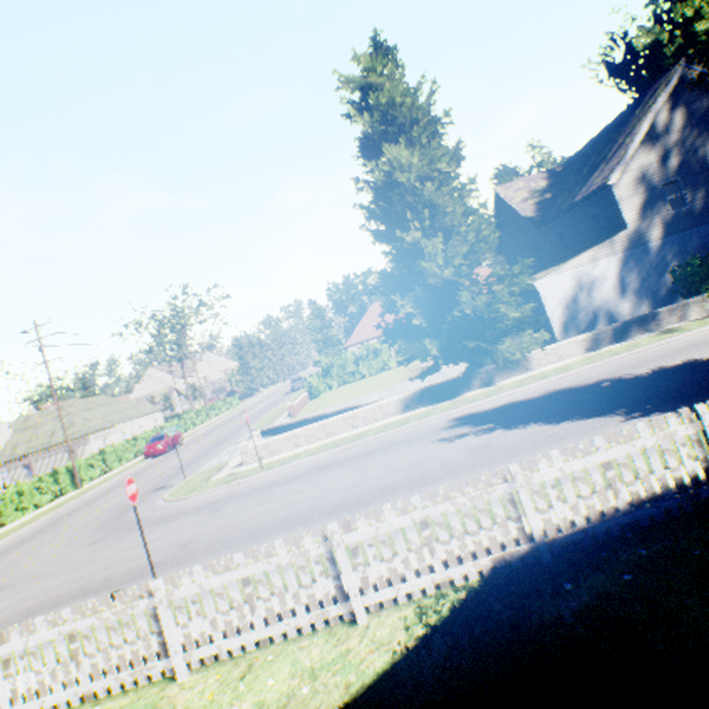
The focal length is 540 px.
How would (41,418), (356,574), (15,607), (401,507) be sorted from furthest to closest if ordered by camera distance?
(41,418), (15,607), (356,574), (401,507)

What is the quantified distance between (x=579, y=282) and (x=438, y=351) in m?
9.15

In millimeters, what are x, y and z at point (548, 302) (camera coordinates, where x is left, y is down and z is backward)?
(-9226, -2616, -26094)

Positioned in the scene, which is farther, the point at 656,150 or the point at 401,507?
the point at 656,150

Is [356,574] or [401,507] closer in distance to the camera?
[401,507]

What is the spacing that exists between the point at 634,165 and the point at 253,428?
28.0 metres

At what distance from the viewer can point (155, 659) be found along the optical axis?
7564 millimetres

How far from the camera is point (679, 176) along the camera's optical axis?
25837 mm

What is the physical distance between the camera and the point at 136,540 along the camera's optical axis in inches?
640

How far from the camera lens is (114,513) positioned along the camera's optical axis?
22.4m

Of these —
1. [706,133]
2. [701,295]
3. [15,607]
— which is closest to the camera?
[15,607]

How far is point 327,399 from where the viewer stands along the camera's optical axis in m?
42.6

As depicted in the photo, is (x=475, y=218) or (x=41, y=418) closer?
(x=475, y=218)

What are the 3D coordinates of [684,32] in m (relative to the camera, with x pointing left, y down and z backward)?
(-18.69, -18.33, -29.64)

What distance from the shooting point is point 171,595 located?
24.6ft

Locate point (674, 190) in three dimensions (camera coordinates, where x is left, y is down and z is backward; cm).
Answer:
(-2108, -1101, -3571)

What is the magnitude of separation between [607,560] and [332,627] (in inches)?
140

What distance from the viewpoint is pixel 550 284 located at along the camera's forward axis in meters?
26.1

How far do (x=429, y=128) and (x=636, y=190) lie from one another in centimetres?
1085

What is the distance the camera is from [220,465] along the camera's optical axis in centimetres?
2553

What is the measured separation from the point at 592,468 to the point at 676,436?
3.71 ft

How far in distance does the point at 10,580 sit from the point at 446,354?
17.1m

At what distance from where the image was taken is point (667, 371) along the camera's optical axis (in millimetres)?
15445
